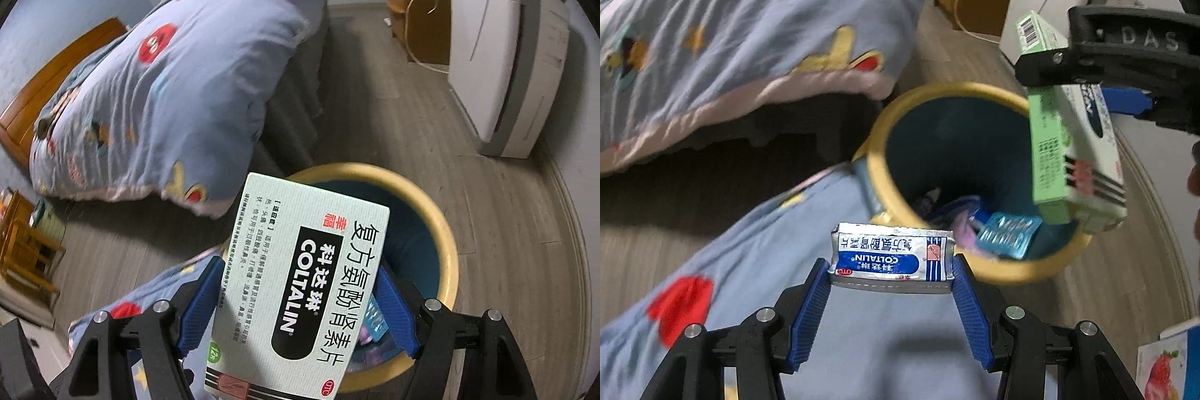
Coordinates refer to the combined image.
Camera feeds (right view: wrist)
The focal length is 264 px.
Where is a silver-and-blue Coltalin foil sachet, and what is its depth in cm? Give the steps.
Position in the image: (891, 257)
Edge pixels: (832, 254), (952, 265)
Span in pixels = √((952 - 832)² + (265 - 254)²) = 121 px
Real span ≈ 5.4 cm
Distance from the camera = focal length · real span / span in pixels = 264 · 5.4 / 121 = 11.8 cm
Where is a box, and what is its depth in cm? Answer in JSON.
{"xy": [1076, 154], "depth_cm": 10.1}
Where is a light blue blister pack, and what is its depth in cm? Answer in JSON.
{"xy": [1006, 233], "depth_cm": 34.8}
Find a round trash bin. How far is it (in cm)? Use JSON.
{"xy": [977, 95], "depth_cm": 32.1}
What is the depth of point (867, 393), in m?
0.16
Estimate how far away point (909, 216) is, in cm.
20.7
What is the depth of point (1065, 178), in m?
0.10
